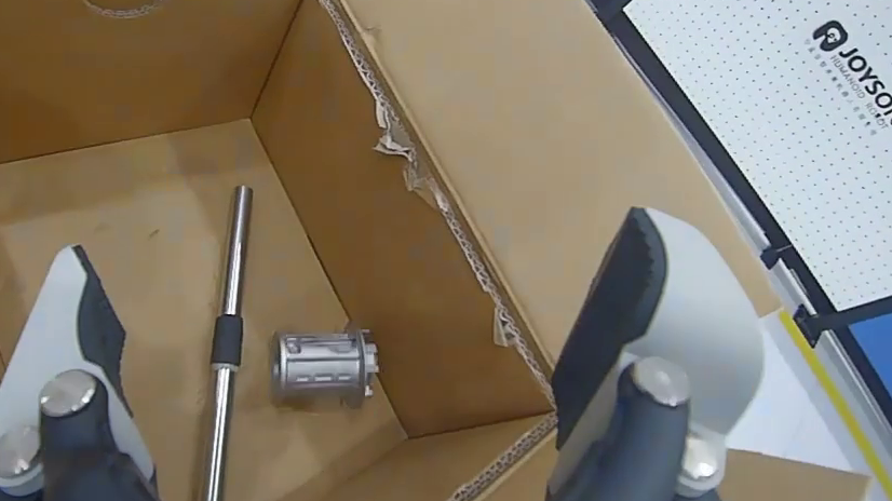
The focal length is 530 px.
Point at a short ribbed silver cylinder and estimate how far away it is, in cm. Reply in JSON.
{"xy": [325, 370], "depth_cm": 33.6}
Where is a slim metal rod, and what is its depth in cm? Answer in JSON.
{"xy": [228, 325], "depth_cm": 33.2}
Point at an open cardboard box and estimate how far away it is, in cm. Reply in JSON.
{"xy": [56, 73], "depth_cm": 28.7}
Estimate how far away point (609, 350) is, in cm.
8.5
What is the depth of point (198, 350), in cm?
33.9
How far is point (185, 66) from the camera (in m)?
0.334
